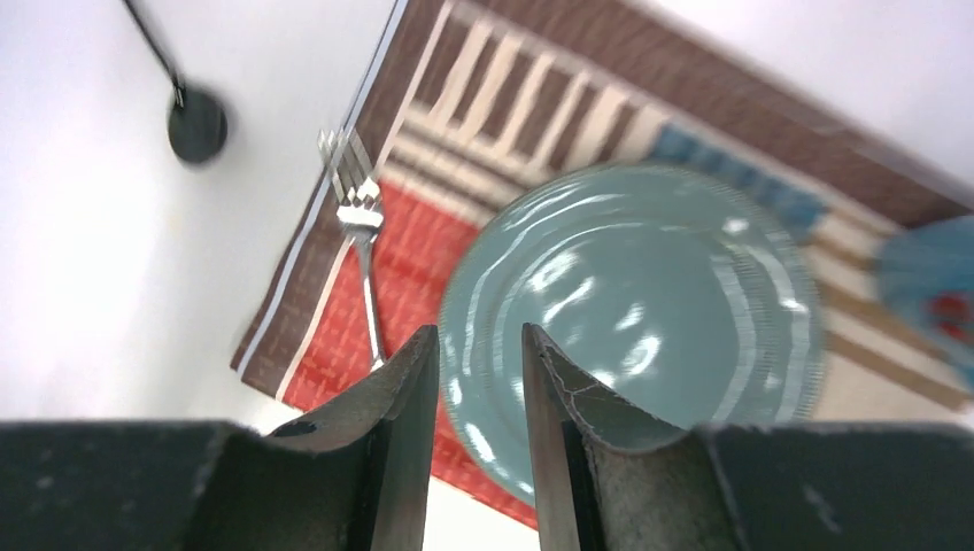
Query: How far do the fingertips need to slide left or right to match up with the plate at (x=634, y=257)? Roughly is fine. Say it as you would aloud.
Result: nine centimetres right
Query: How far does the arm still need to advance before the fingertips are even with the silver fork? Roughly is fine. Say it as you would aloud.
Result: sixteen centimetres
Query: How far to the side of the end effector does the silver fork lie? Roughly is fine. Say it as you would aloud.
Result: eight centimetres left
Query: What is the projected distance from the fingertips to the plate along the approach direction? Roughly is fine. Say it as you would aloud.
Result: eleven centimetres
